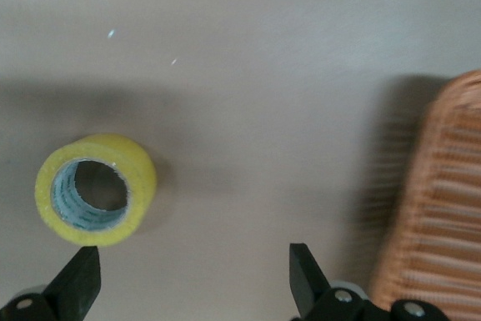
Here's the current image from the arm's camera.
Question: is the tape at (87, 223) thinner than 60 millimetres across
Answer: nope

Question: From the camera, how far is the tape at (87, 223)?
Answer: 12.8 inches

